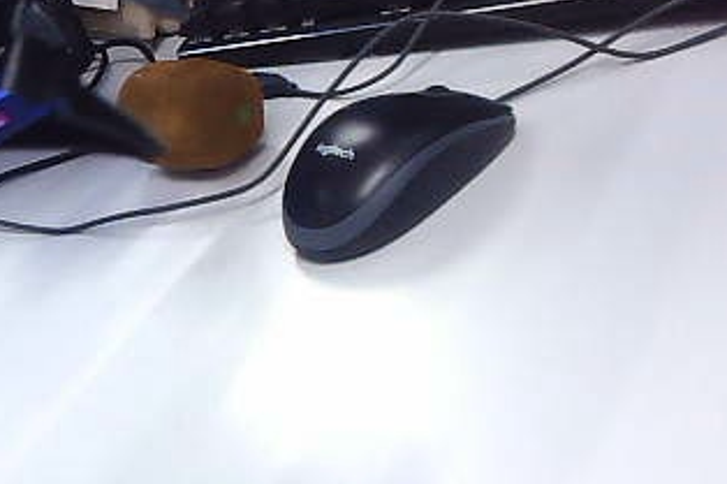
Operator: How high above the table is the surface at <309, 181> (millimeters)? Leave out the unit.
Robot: 27
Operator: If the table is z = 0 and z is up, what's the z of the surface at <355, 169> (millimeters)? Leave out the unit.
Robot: 30
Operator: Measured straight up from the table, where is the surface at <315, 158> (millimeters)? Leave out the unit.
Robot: 32
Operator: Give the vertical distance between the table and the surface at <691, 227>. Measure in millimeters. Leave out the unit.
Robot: 0
